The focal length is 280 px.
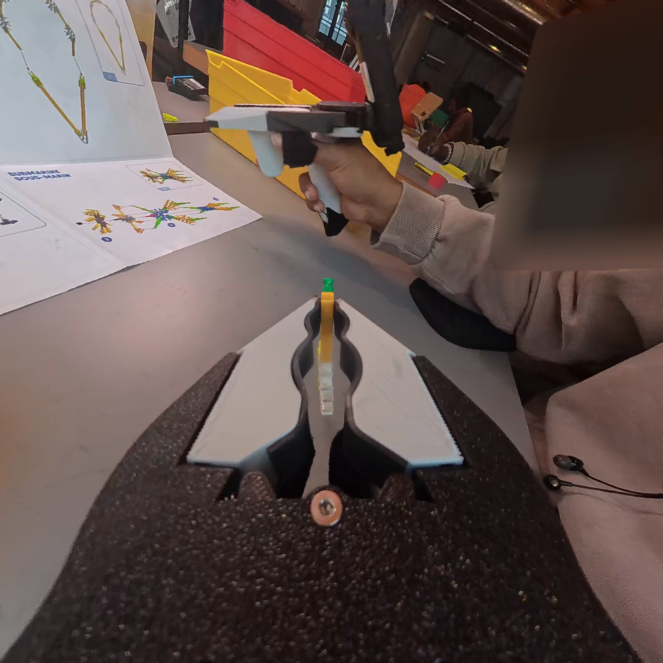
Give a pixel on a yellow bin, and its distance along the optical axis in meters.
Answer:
(251, 86), 0.400 meters

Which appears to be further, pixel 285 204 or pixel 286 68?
pixel 286 68

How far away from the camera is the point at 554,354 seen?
349 millimetres

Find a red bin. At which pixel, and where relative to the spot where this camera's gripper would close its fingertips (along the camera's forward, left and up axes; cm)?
[287, 50], offset (39.5, 8.7, 53.9)

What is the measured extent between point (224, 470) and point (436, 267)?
1.108 feet

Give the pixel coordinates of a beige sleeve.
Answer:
[484, 265]

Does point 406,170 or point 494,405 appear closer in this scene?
point 494,405

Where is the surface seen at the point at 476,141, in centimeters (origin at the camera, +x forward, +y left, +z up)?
(405.9, -210.9, 277.4)

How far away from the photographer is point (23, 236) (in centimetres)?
20.3

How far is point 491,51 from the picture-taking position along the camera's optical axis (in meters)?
4.569

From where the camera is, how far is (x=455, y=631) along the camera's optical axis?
1.53 inches

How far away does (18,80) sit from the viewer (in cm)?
23.1

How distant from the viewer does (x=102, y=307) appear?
192 millimetres

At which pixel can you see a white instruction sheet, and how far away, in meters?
(118, 215), 0.258 meters

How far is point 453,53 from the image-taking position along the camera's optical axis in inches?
184.22

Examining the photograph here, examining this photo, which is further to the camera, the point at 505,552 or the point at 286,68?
the point at 286,68

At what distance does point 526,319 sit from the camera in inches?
13.71

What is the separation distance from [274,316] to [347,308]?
0.469ft

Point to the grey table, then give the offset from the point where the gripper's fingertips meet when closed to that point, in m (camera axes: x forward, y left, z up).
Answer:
(143,340), offset (0.035, 0.127, -0.021)

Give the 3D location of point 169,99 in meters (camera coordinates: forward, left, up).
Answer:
(0.508, 0.296, 0.424)

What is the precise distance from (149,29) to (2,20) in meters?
0.249

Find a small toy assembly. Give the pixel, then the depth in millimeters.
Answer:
[326,353], 148 millimeters

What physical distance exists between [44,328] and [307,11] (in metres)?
5.923
